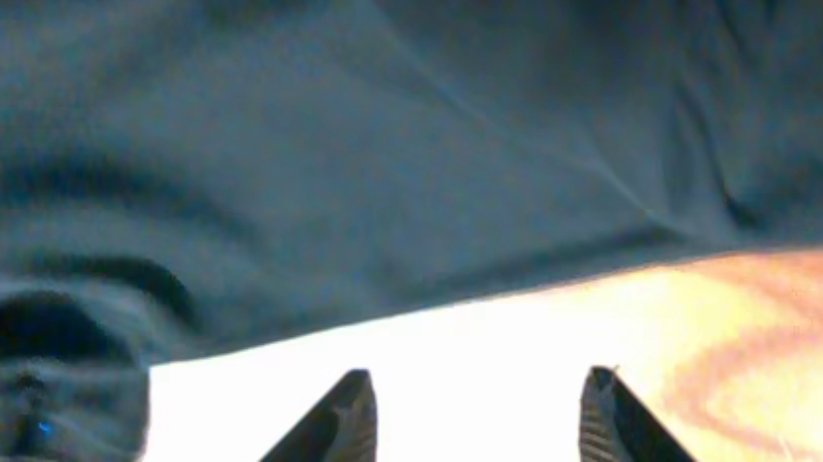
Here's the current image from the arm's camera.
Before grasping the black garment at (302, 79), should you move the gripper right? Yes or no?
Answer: No.
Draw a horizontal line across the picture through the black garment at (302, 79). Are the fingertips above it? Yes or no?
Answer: No.
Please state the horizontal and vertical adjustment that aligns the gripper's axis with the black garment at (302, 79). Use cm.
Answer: 5.0 to the left; 2.3 up
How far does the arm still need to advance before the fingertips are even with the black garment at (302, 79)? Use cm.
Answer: 10.4
